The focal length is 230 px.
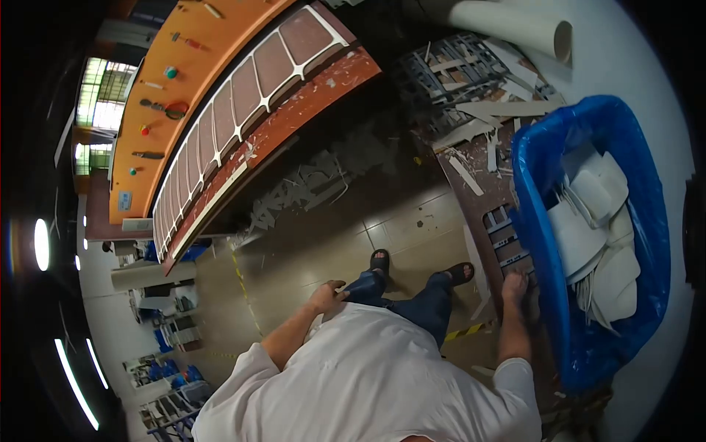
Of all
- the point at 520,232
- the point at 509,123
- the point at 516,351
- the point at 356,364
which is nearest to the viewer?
the point at 356,364

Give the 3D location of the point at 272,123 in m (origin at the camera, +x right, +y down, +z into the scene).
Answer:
(-0.226, -0.286, 0.520)

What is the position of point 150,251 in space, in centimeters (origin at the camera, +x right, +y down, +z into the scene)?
(-192.4, 18.8, 143.2)

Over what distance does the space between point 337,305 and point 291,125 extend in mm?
487

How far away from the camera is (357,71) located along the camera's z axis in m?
0.410

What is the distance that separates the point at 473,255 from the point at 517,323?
33.64 inches

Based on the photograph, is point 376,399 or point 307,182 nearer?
point 376,399

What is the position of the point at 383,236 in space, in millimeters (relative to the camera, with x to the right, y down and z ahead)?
(160, 33, 1411)

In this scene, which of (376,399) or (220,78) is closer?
(376,399)

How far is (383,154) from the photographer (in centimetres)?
134.2

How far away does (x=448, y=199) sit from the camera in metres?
1.216

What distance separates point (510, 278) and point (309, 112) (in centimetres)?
70.1

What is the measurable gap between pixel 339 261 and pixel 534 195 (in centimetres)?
141.7

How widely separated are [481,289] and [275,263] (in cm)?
165.8

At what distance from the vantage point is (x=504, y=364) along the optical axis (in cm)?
28.2

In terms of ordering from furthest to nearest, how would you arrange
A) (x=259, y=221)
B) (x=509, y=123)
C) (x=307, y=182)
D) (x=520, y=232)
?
(x=259, y=221) → (x=307, y=182) → (x=509, y=123) → (x=520, y=232)

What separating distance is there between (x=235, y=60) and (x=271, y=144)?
0.423 metres

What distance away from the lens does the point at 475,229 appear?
0.692 m

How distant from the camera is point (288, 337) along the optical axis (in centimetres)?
41.0

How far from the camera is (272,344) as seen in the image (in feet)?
1.253

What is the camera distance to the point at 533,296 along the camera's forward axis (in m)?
0.603

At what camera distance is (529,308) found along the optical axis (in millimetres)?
562

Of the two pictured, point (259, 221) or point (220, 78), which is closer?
point (220, 78)
